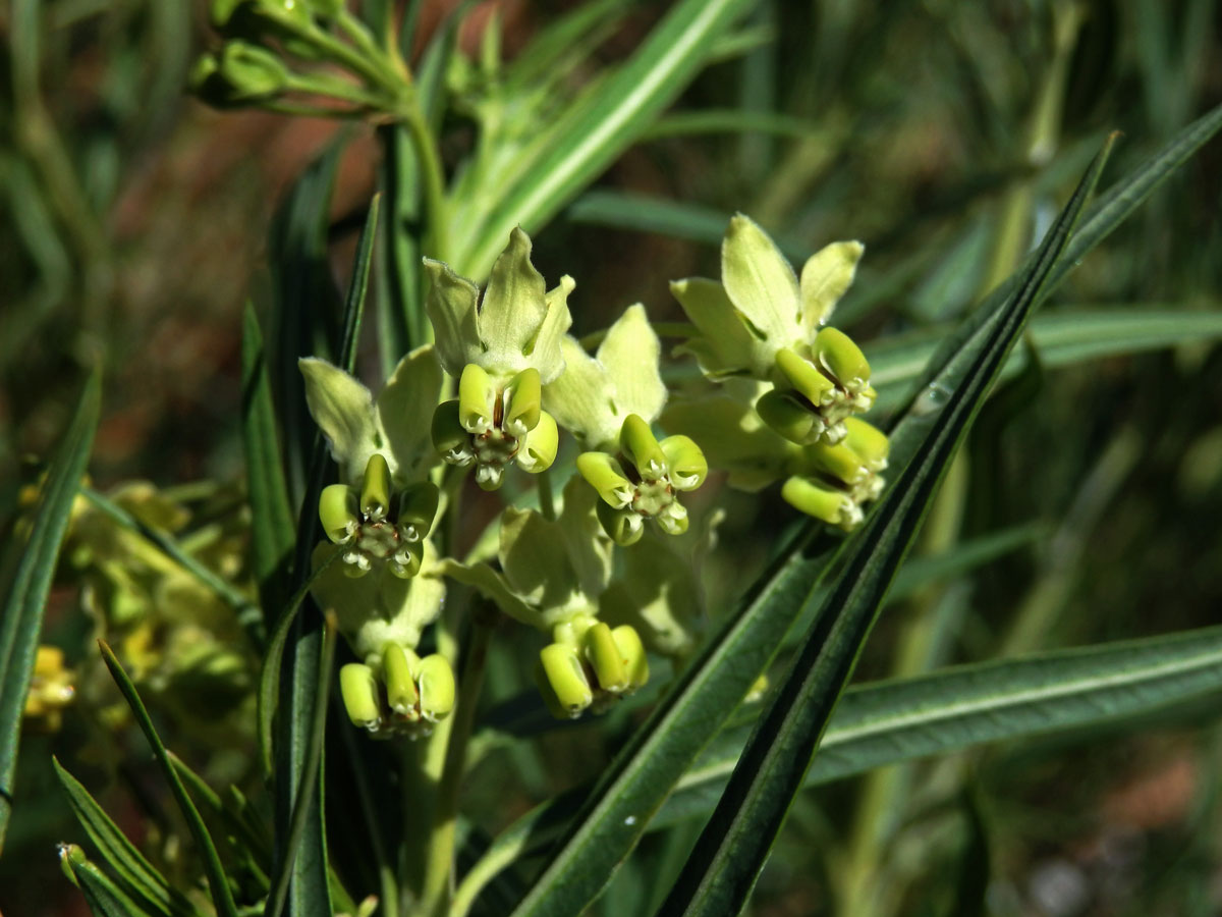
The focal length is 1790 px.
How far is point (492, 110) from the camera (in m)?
0.161
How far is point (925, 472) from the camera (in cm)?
11.2
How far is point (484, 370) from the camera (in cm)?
11.4
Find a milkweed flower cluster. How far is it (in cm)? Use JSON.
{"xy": [609, 485], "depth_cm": 11.3}
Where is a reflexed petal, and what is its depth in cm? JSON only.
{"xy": [760, 281], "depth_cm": 12.2}
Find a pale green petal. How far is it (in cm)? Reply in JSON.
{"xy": [512, 307], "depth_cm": 11.3}
